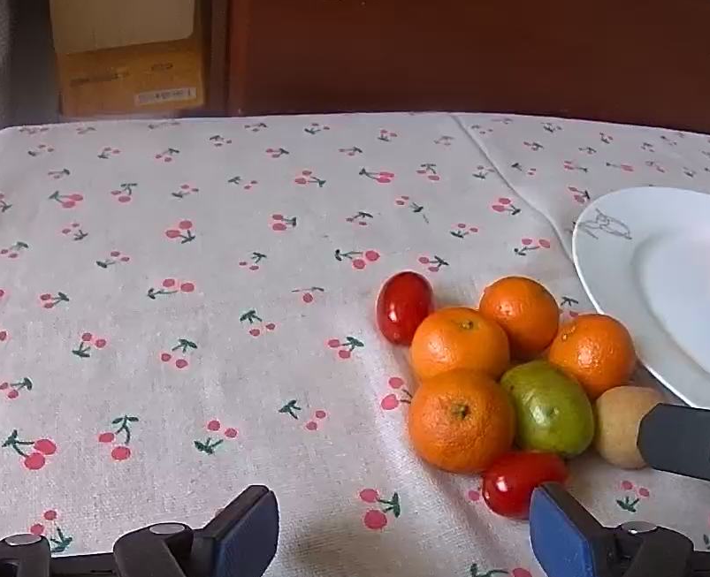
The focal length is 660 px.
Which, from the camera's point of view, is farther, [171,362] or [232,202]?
[232,202]

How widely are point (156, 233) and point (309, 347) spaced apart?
0.095 metres

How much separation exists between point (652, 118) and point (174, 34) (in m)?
0.378

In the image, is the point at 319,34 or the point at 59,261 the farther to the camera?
the point at 319,34

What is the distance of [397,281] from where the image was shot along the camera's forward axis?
0.238 m

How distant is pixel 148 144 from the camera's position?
13.34 inches

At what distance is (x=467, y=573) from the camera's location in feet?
0.533

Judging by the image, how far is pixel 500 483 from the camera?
17.4cm

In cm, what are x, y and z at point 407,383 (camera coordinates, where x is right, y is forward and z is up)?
(1.7, 21.8, -3.2)

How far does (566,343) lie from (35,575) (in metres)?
0.176

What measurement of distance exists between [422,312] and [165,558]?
0.155 m

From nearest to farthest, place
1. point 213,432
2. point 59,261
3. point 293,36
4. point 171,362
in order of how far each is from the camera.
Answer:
point 213,432 < point 171,362 < point 59,261 < point 293,36

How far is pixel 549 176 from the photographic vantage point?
35.3 cm

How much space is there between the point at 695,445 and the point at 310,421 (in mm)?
114

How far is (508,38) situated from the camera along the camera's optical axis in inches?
16.10

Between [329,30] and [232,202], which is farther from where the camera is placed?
[329,30]

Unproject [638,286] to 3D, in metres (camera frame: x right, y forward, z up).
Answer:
(0.122, 0.266, 0.002)

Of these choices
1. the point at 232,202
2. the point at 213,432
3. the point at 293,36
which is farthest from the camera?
the point at 293,36

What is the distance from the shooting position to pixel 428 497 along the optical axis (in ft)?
0.598

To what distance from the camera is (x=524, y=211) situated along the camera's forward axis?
0.316 metres

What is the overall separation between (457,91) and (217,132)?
0.549ft

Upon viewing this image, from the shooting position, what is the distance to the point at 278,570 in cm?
15.9

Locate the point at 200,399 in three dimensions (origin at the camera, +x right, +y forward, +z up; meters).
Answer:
(-0.050, 0.205, -0.035)
